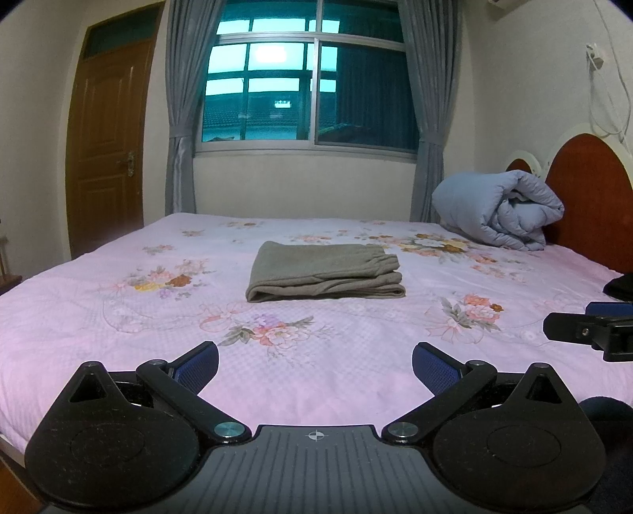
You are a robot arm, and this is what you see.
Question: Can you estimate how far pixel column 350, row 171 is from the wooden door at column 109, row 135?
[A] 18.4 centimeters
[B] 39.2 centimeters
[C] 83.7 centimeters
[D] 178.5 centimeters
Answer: D

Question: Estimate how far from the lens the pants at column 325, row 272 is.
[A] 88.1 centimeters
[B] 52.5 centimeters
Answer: B

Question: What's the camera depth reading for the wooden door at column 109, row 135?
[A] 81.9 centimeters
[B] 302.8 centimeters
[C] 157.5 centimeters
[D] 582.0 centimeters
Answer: C

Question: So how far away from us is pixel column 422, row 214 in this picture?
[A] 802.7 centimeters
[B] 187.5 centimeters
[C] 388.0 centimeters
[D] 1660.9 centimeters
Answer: B

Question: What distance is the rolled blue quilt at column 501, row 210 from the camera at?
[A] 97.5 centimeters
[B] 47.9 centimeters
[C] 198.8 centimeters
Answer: A

